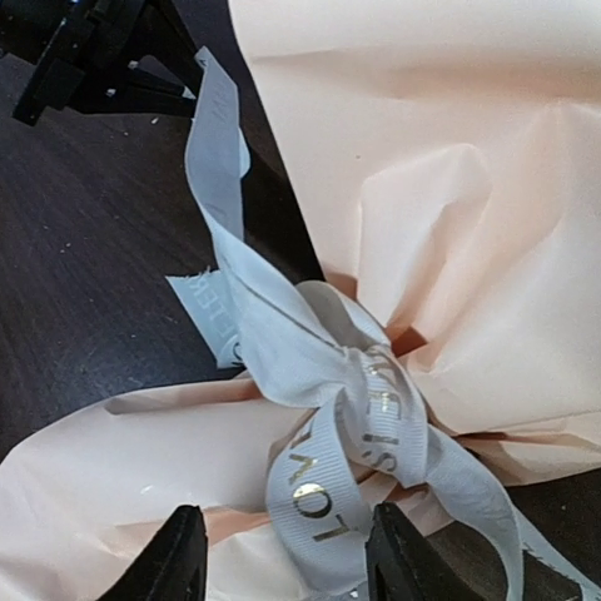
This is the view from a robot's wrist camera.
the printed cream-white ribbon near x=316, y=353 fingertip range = 4.3 cm
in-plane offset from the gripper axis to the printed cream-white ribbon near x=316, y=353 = 0.7 cm right / 3.4 cm up
